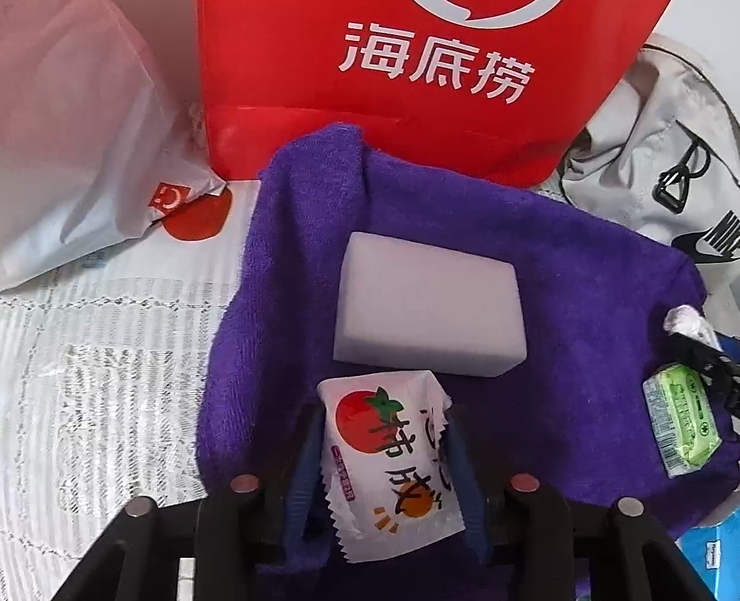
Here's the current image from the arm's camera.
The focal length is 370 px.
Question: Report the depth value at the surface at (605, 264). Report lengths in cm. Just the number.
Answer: 22.4

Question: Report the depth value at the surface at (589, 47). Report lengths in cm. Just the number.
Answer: 12.9

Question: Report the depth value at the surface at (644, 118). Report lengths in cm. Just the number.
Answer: 17.8

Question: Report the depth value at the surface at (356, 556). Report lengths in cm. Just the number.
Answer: 9.8

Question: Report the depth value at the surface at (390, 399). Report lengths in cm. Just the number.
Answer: 12.0

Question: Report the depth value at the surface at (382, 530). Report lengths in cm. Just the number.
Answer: 10.1

